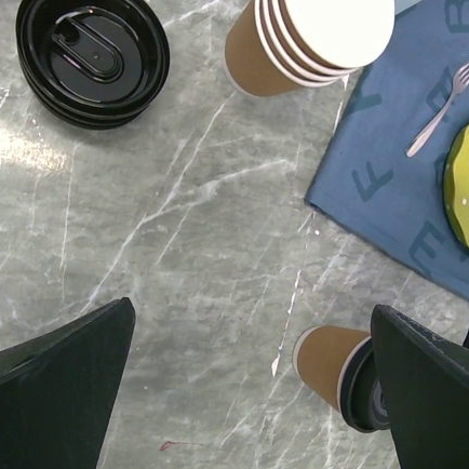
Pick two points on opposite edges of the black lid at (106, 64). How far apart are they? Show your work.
Physical size ≈ 9.0 cm
Opposite edges: (21, 64), (169, 64)
Size in pixels = 169 - 21 = 148 px
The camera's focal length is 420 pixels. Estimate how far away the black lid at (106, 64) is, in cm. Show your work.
Depth = focal length * physical size / size in pixels = 420 * 9.0 / 148 = 25.5 cm
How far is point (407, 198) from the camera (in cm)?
48.1
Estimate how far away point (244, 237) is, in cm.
39.4
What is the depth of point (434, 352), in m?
0.098
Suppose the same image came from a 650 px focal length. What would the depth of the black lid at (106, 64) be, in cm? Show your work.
Depth = focal length * physical size / size in pixels = 650 * 9.0 / 148 = 39.5 cm
